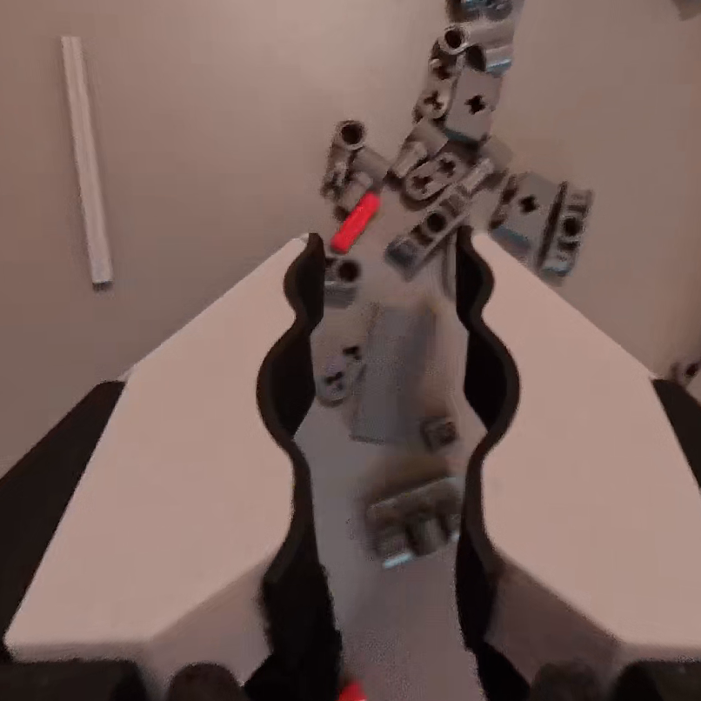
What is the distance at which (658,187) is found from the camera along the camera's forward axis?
180 mm

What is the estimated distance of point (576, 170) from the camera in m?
0.18

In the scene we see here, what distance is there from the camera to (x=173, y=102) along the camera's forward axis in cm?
16.4

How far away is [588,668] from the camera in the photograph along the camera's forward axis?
6.5cm

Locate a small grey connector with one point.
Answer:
(340, 274)

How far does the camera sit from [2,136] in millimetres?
160

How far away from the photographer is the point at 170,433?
0.284 ft

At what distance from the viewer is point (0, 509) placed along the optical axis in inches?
3.08
